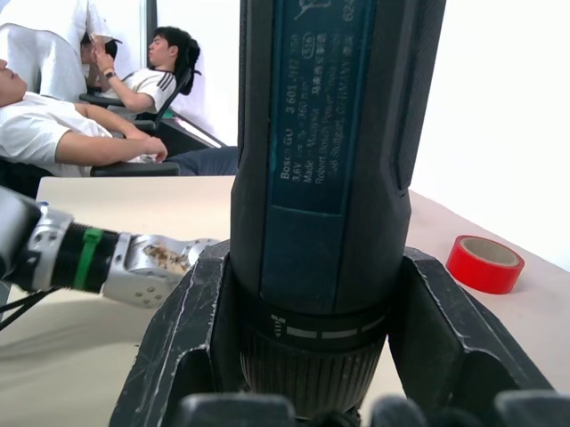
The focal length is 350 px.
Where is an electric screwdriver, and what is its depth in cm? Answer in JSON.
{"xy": [335, 71], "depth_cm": 5.6}
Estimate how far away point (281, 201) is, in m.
0.062
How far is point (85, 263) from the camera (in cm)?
28.4
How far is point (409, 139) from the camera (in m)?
0.061
